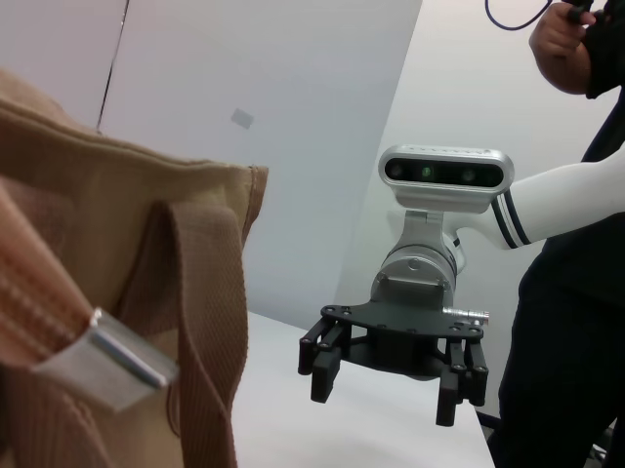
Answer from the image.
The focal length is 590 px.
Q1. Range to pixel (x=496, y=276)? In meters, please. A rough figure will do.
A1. 1.80m or so.

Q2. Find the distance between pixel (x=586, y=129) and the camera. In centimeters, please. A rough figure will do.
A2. Estimated at 175cm.

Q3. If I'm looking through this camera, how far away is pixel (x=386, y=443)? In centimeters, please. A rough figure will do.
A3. Somewhere near 56cm.

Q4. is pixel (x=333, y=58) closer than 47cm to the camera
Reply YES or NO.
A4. NO

